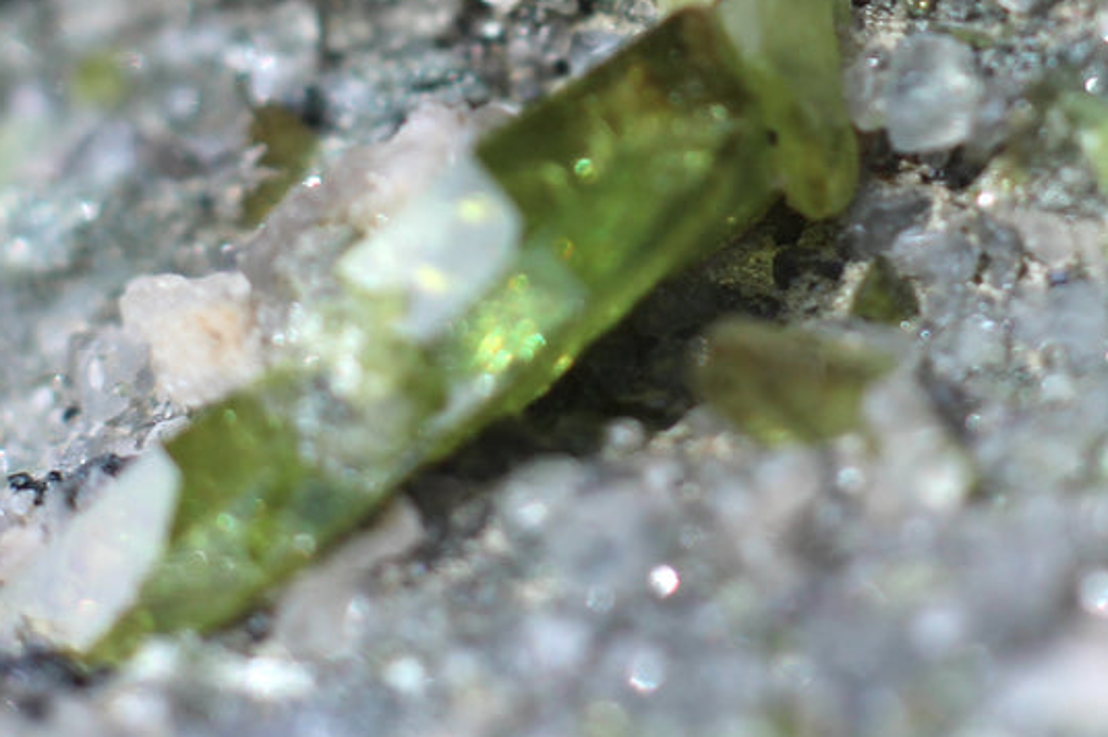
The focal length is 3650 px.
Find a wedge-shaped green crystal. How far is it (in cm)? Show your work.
Pixel: (462, 313)
Edges: (92, 649), (744, 69)
Apparent size = √((744 - 92)² + (649 - 69)²) = 873 px
True size ≈ 1.8 cm
Distance = focal length × true size / apparent size = 3650 × 1.8 / 873 = 7.5 cm
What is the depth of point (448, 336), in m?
0.075
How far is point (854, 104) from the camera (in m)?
0.079
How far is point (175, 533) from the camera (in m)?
0.075
